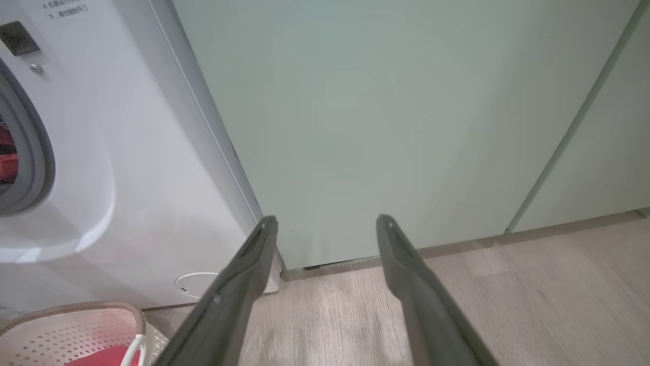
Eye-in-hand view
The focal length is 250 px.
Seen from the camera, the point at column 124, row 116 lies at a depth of 22.4 cm.
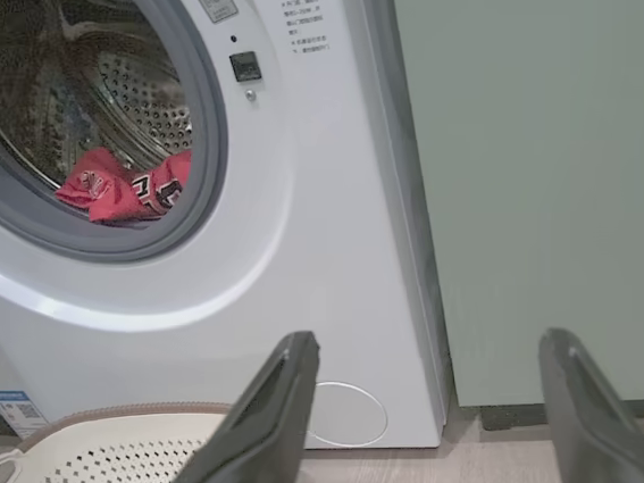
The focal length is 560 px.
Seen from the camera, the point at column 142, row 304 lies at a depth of 69.8 cm.
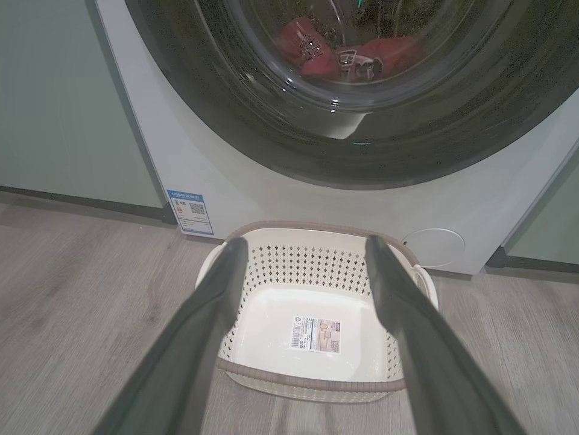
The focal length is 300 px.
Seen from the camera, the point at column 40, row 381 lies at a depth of 48.3 cm.
